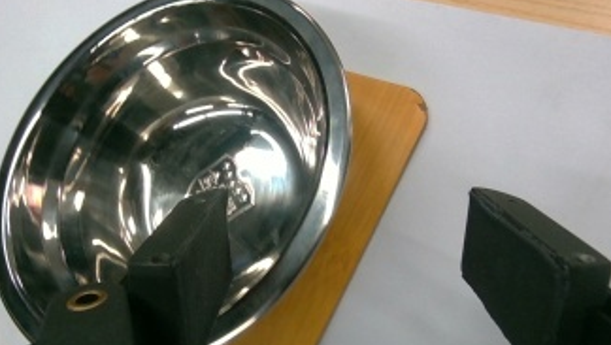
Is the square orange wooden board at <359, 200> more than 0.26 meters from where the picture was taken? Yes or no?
No

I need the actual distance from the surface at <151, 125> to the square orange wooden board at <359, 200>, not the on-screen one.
Approximately 0.098 meters

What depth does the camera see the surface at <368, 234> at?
Approximately 0.148 meters

